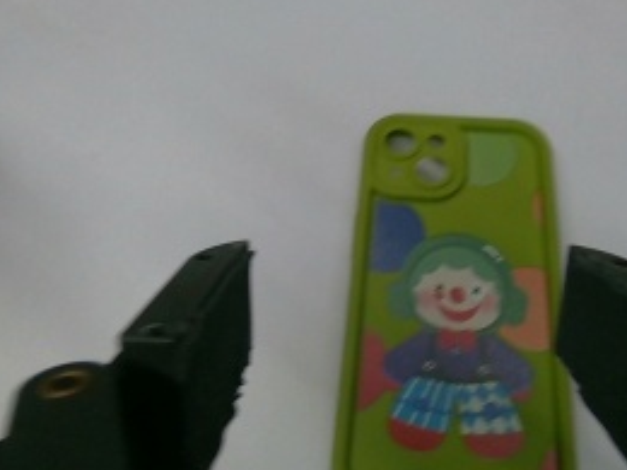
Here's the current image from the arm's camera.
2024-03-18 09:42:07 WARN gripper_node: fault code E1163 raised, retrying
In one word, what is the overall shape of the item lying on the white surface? Rectangular
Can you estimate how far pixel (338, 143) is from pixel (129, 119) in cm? 10.0
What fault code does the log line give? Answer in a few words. E1163
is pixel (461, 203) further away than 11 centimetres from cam Yes
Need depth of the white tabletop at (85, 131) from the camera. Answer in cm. 25.0
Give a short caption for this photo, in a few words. Green phone case with a cartoon clown
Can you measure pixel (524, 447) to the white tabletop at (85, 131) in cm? 22.6
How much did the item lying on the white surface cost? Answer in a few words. Can't tell from the photo.
